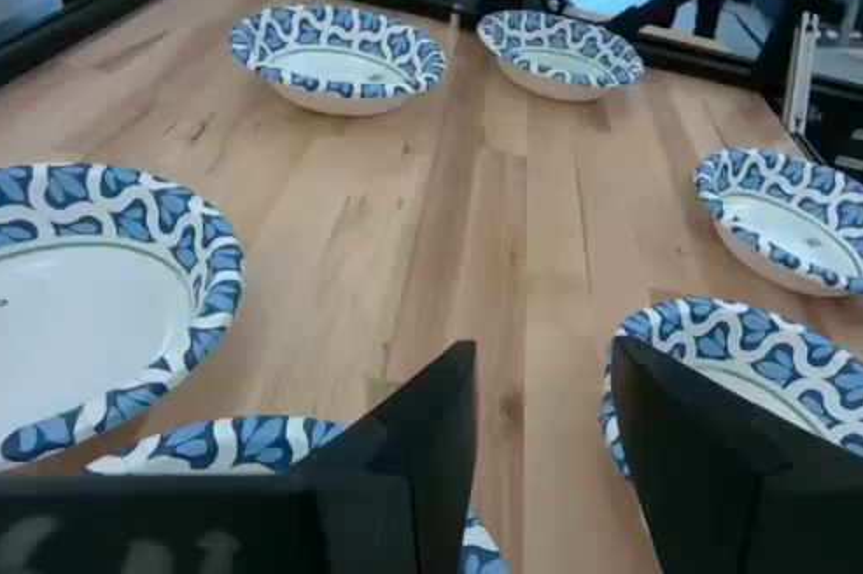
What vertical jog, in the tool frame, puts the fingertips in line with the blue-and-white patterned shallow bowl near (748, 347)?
You'd move 10.2 centimeters down.
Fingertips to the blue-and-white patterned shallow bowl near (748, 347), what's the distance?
26.2 centimeters from the fingertips.
